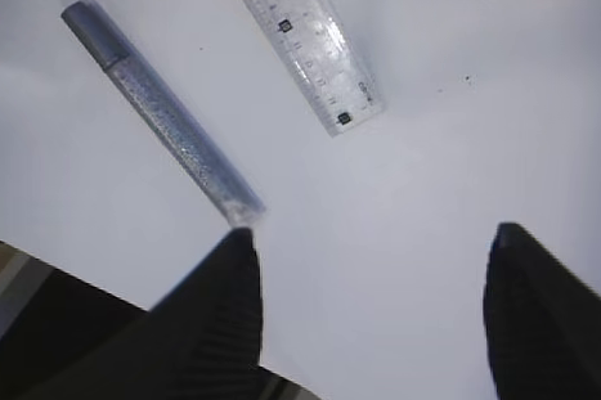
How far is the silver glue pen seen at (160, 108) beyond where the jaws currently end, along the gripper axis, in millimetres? 173 millimetres
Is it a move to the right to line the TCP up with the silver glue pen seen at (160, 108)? no
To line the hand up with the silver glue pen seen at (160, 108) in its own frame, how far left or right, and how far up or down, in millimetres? 94 millimetres to the left; 48 millimetres down
